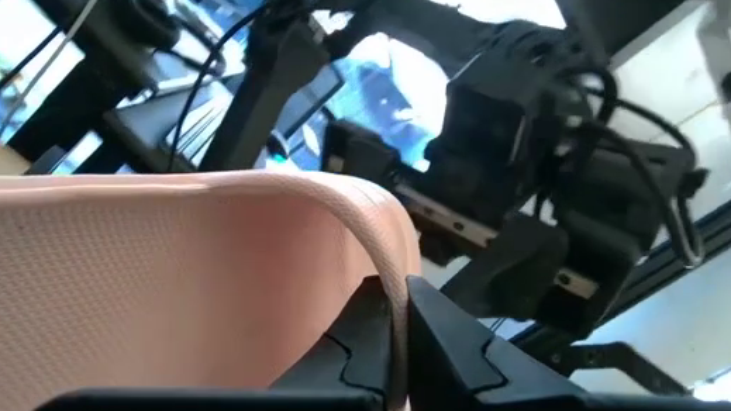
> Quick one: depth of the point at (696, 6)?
3269 mm
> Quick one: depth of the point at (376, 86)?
2834 mm
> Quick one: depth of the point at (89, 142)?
693 mm
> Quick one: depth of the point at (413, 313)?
85 mm
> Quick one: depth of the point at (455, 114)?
267 mm
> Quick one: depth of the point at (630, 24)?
3242 mm
